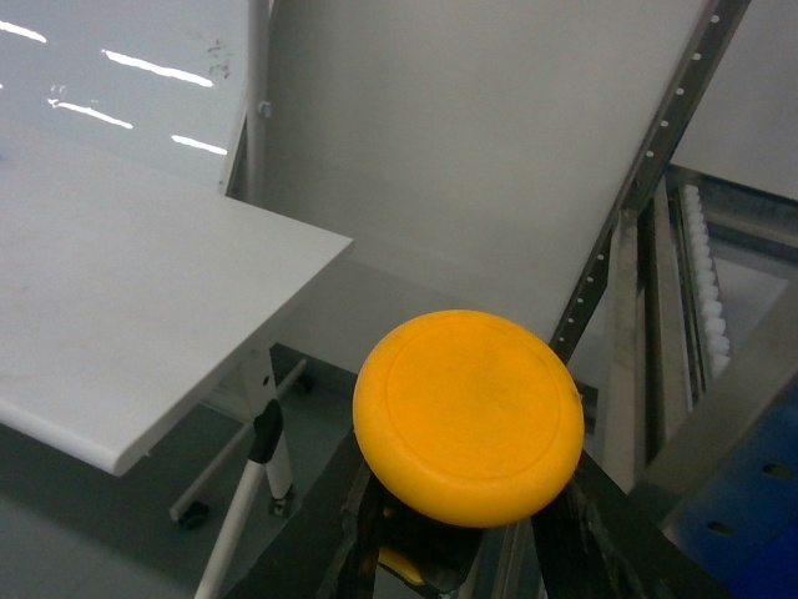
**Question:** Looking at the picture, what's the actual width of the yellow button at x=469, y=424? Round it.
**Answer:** My estimate is 4 centimetres.

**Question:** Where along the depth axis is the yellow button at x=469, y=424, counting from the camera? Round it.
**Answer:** Roughly 7 centimetres from the viewpoint.

